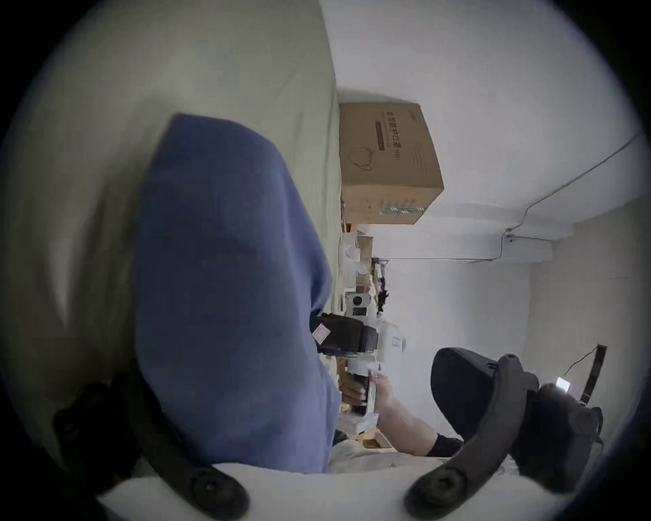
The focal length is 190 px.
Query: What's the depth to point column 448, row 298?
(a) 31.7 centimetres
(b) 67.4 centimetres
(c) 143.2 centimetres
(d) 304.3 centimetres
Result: d
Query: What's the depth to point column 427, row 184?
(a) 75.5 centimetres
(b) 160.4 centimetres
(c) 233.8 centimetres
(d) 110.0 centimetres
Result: a
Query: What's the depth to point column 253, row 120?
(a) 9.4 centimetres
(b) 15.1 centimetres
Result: a
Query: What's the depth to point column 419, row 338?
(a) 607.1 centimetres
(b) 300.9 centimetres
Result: b
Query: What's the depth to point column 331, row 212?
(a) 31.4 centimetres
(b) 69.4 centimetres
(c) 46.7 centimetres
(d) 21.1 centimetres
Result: c
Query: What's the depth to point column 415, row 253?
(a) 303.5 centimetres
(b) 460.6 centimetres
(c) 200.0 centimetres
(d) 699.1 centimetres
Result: a
